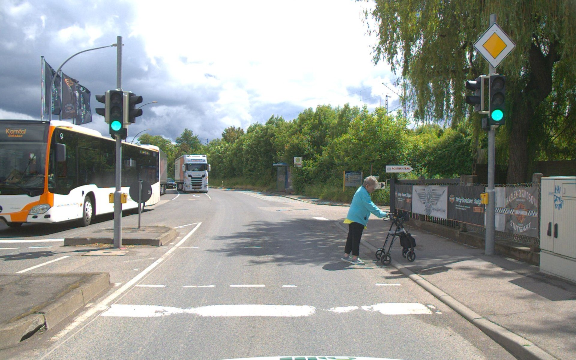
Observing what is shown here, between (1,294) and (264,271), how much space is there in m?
3.78

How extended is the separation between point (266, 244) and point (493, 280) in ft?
18.2

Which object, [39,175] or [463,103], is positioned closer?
[39,175]

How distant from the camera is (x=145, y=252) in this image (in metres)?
9.73

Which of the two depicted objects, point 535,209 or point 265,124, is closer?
point 535,209

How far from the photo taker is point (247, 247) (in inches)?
420

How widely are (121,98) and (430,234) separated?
8.04m

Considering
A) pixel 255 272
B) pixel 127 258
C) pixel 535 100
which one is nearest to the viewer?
pixel 255 272

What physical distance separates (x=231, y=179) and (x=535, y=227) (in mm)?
72959

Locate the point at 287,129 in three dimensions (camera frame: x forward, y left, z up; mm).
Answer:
(57260, 627, 5349)

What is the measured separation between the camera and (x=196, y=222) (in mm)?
16656

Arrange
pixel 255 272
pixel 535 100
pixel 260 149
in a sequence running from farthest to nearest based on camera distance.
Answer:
pixel 260 149 > pixel 535 100 > pixel 255 272

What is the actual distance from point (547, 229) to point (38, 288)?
700 centimetres

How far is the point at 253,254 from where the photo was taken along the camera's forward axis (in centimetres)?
966

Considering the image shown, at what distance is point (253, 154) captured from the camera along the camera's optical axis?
2488 inches

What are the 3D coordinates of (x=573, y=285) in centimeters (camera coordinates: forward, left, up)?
(633, -367, -135)

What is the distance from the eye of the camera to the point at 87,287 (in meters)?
5.95

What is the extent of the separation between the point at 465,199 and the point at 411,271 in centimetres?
397

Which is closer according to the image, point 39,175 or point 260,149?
point 39,175

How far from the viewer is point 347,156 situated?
4153 cm

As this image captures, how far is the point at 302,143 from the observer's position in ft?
151

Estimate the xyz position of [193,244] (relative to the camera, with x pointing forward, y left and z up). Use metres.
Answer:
(10.99, 2.26, -1.45)

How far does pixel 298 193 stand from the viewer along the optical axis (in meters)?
45.5
